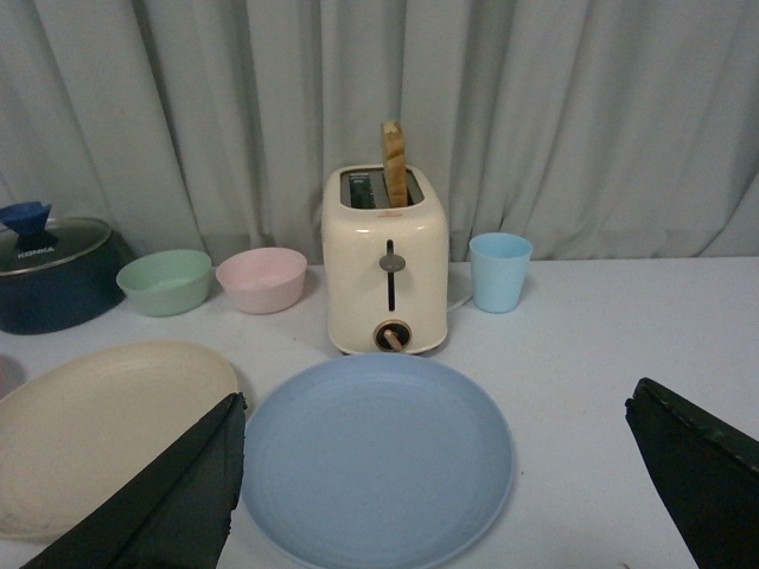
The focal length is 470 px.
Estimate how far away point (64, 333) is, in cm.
59.4
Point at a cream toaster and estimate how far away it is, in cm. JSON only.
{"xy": [386, 254], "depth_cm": 45.7}
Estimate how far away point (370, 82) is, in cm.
57.8
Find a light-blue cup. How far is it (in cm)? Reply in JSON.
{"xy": [496, 285], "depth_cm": 59.3}
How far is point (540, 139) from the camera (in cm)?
61.0
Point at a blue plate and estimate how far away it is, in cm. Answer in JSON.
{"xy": [381, 453], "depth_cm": 41.4}
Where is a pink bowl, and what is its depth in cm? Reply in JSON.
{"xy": [256, 267], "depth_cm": 68.4}
